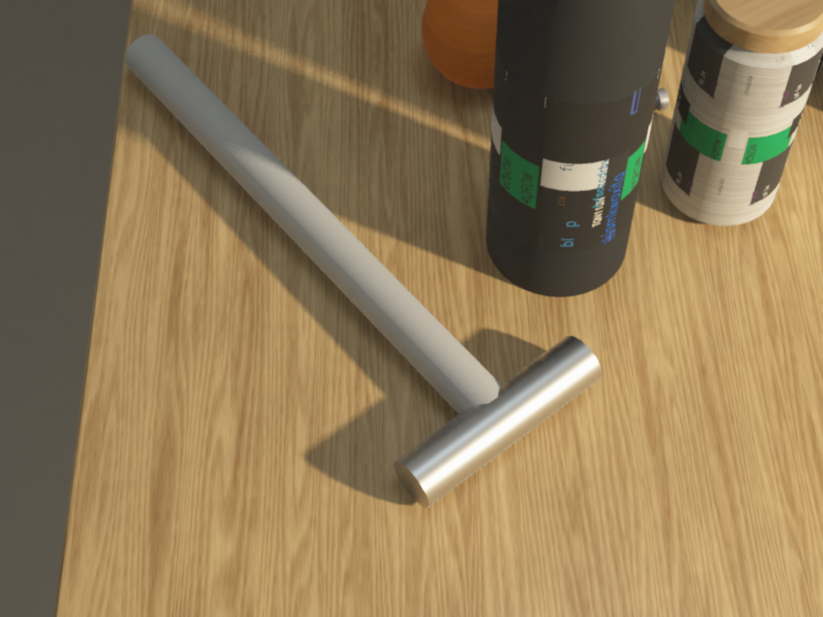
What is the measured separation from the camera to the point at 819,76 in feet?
2.655

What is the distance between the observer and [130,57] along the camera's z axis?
2.621 feet

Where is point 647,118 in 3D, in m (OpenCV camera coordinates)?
(0.108, -0.087, 0.634)

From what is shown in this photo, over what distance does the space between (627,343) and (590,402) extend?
4.1 cm

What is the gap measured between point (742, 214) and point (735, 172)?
3.7 centimetres

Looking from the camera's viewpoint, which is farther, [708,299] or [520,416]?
[708,299]

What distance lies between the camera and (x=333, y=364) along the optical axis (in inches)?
27.76

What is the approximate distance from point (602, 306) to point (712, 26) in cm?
15.7

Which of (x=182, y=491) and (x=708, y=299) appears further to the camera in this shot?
(x=708, y=299)

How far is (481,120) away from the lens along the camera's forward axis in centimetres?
79.4

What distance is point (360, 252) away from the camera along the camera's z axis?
0.713 m

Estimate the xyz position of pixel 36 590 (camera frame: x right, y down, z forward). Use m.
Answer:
(-0.416, 0.312, 1.533)

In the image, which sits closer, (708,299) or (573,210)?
(573,210)

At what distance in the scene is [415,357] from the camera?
0.684 meters

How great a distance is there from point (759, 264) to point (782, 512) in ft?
0.473

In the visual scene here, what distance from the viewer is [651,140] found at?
0.784 metres

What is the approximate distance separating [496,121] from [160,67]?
0.232 metres

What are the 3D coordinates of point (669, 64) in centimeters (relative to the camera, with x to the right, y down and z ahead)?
(15.2, -14.4, 81.6)

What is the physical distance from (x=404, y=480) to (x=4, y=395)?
112.6cm

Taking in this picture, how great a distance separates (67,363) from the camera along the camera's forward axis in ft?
5.564

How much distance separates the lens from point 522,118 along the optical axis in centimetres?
62.5
